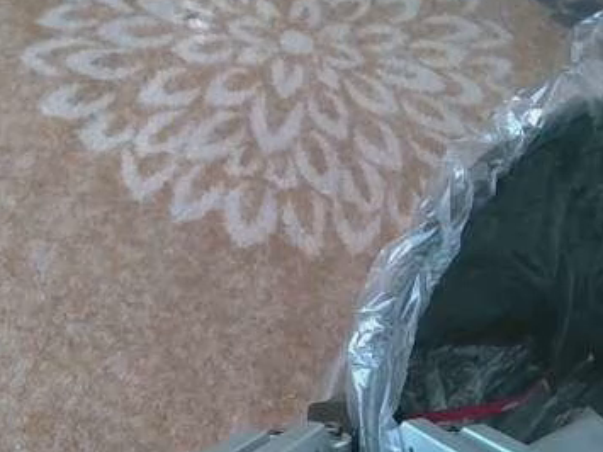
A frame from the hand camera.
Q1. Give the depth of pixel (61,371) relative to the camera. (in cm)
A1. Roughly 41.4cm from the viewpoint.

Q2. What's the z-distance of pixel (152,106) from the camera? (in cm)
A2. Estimated at 54.0cm.

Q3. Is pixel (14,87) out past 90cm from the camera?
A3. No

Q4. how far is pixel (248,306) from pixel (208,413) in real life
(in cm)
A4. They're about 8.0cm apart.

